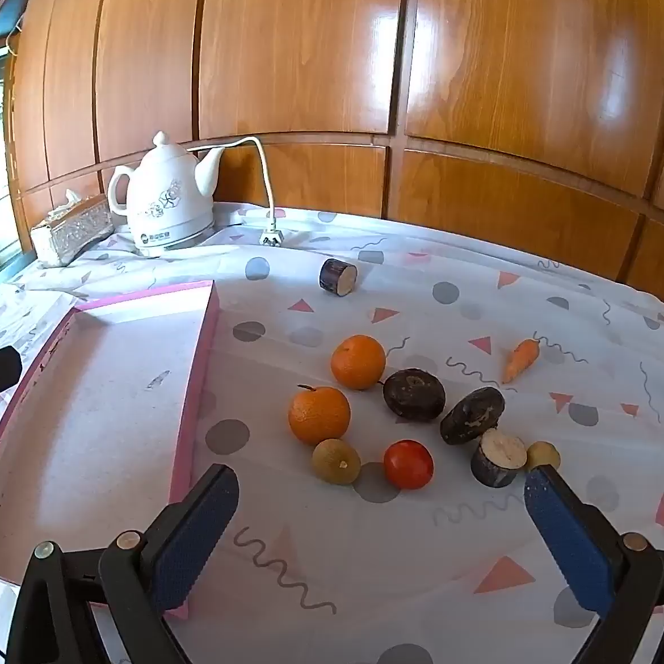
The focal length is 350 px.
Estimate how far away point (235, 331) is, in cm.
30.3
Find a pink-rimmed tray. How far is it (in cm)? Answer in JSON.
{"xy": [90, 452], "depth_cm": 18.1}
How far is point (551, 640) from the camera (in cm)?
12.5
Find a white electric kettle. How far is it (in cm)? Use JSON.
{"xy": [172, 188], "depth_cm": 40.4}
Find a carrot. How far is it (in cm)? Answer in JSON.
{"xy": [525, 354], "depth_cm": 30.1}
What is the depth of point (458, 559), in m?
0.17
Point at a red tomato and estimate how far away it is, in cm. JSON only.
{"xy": [408, 462], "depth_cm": 19.6}
